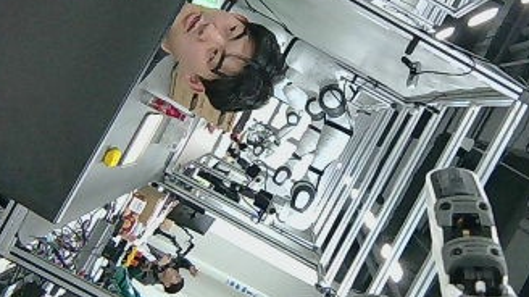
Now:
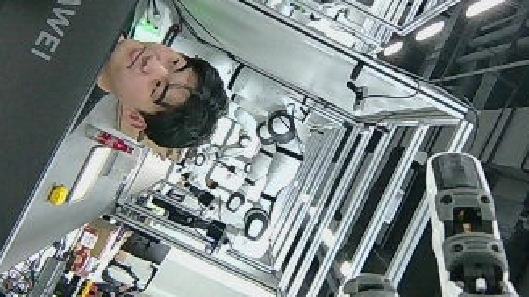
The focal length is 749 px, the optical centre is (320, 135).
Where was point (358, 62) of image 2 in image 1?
[414, 37]
